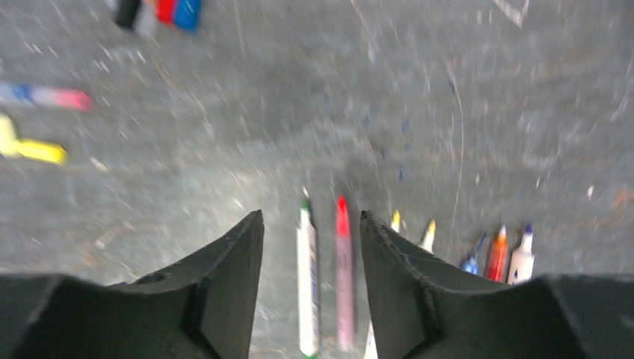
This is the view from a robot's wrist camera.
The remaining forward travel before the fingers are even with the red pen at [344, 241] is 0.029 m.
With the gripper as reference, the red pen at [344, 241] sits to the right.
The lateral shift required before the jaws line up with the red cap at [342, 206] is 0.020 m to the right.
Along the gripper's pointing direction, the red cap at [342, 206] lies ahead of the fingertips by 0.049 m.
